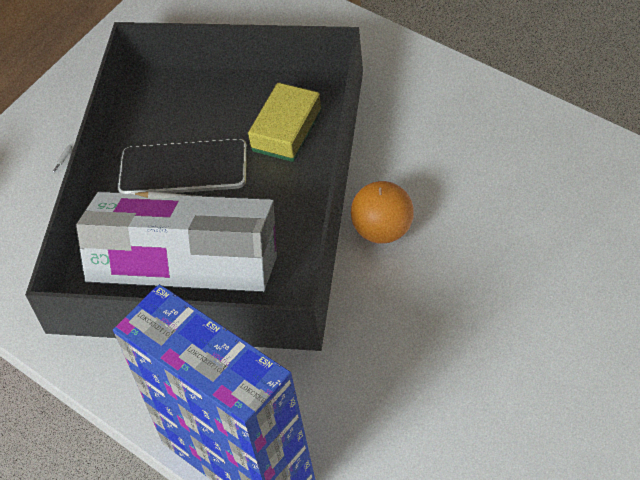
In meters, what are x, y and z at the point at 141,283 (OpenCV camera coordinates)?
(-0.190, 0.046, 1.276)

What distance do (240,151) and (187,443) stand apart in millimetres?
404

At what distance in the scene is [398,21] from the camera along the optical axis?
8.094 ft

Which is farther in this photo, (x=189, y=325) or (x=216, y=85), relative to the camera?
(x=216, y=85)

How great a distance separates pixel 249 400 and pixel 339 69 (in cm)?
60.9

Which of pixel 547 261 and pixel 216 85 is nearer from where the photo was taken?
pixel 547 261

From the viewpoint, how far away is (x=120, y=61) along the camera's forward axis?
58.14 inches

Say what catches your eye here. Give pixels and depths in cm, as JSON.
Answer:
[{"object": "box", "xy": [178, 241], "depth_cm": 124.1}]

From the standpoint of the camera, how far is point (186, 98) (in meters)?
1.472

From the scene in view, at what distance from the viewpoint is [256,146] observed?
4.590ft

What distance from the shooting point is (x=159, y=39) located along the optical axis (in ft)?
4.819

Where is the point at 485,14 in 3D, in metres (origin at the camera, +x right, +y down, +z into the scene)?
(0.338, -0.461, 2.455)

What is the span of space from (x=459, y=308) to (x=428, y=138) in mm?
239

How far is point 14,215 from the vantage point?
139.1cm

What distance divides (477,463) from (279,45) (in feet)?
1.888

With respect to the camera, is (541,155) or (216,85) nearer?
(541,155)

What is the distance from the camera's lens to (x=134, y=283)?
1.277m

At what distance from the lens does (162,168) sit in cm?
139.7
